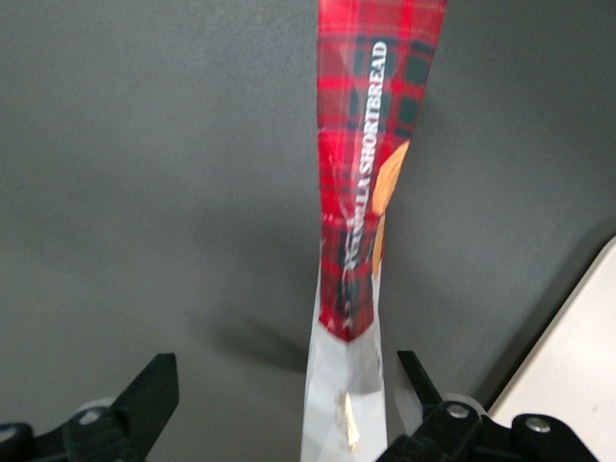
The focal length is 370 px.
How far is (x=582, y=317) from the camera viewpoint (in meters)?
0.24

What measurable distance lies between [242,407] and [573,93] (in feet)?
0.96

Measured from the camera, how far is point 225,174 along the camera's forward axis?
23.1cm

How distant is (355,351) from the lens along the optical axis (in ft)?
0.45

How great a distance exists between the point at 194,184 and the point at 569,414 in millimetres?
296

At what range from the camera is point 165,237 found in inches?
9.50

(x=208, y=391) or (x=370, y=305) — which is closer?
(x=370, y=305)

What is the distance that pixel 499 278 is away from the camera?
23.9 cm

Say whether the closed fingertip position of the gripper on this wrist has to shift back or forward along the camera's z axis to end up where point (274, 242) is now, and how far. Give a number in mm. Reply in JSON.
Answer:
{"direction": "forward", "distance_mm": 76}

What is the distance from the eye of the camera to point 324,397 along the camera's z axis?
143 mm

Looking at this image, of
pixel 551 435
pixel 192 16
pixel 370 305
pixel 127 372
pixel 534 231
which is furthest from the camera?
pixel 127 372

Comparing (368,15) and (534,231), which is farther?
(534,231)

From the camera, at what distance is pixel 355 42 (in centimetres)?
11.5

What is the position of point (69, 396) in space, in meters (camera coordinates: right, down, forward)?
(-0.176, 0.117, 0.271)

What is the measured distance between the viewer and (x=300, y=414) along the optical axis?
0.27 metres

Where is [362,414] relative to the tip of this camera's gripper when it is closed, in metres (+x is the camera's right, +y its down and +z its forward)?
(0.032, 0.016, -0.020)

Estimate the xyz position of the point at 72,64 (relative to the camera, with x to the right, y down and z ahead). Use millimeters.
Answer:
(-141, -101, 219)

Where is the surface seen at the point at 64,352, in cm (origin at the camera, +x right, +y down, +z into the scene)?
(-17.4, 8.3, 26.3)

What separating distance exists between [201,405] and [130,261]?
116mm

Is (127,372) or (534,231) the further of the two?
(127,372)

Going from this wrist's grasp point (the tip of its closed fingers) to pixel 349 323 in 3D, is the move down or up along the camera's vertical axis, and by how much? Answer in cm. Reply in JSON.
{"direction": "up", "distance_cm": 2.2}

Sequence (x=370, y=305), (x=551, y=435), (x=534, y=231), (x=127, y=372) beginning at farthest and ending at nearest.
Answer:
(x=127, y=372), (x=534, y=231), (x=370, y=305), (x=551, y=435)

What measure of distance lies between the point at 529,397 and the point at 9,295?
36.4 cm

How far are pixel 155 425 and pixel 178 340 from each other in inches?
5.32

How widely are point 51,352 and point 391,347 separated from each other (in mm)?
239

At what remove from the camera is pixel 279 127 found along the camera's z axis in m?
0.22

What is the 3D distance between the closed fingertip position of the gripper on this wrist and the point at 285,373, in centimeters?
10.7
